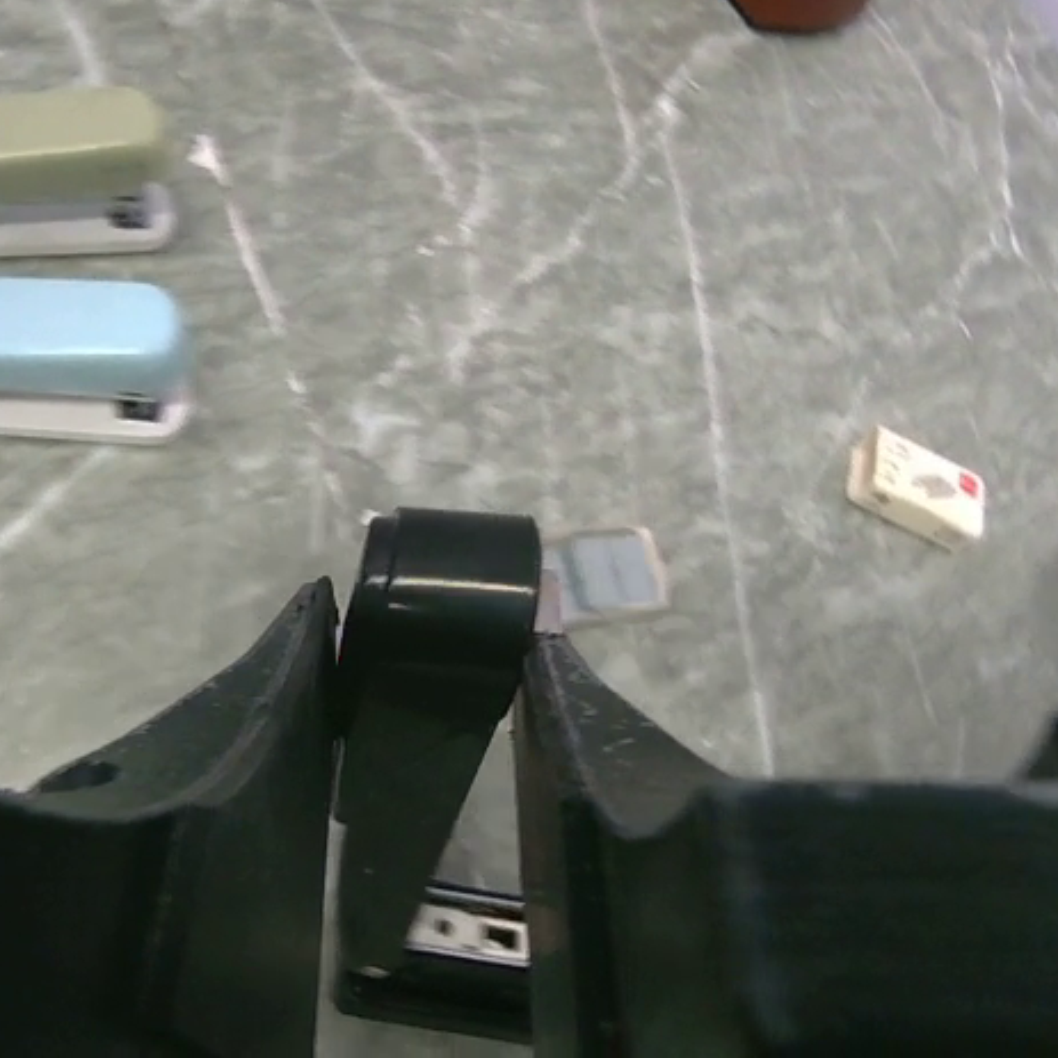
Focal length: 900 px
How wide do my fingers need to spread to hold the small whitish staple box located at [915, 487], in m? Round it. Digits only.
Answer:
0.03
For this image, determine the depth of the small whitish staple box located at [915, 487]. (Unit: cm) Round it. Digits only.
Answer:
36
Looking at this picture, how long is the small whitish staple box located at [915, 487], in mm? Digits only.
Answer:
59
